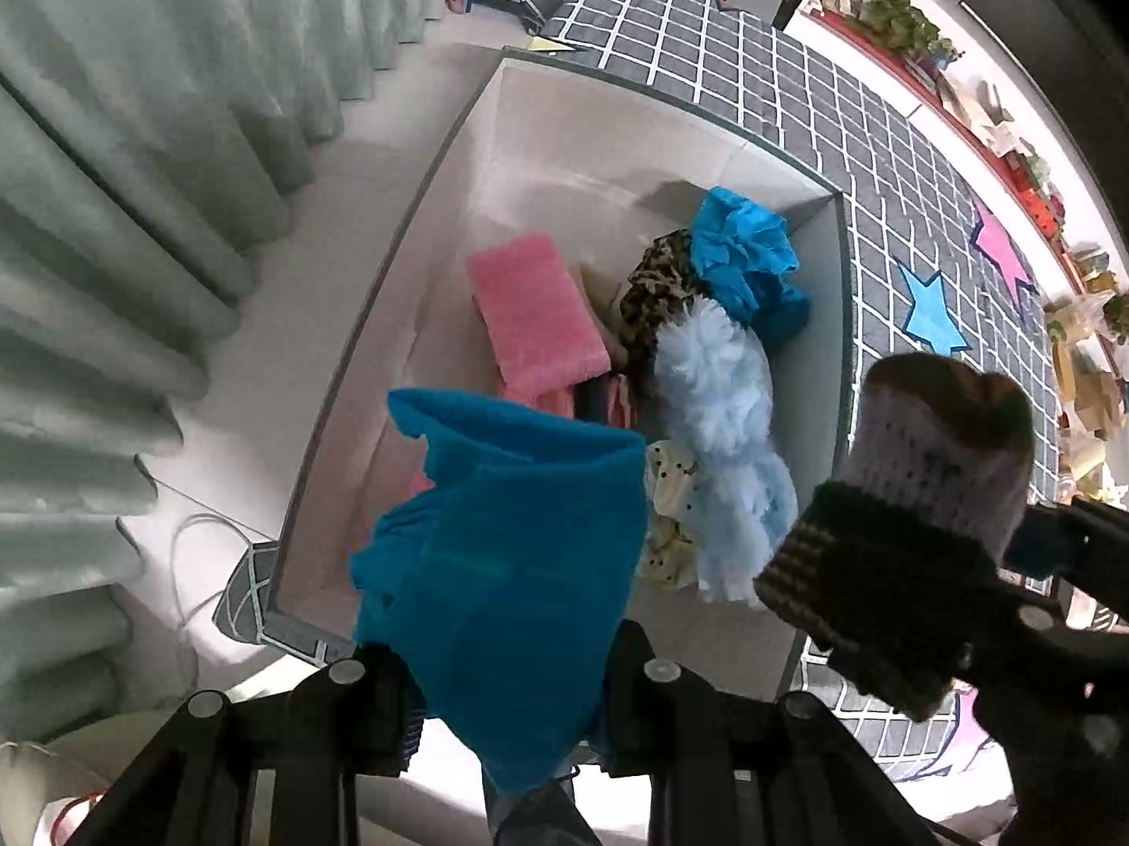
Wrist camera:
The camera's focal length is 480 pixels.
<question>To grasp the pink towel, what opening width is needed? No need to be exact. Spell it out.</question>
<answer>four centimetres</answer>
<question>What's the distance to the pink towel from the camera position? No need to be exact. Spell it out.</question>
<answer>nineteen centimetres</answer>
<question>Estimate the distance that separates the pink towel at (538, 312) and the blue cloth at (748, 258). No need to be exact. Spell it out.</question>
<answer>eleven centimetres</answer>
<question>What's the range from the camera to the blue cloth? No need to be exact. Spell it out.</question>
<answer>nineteen centimetres</answer>
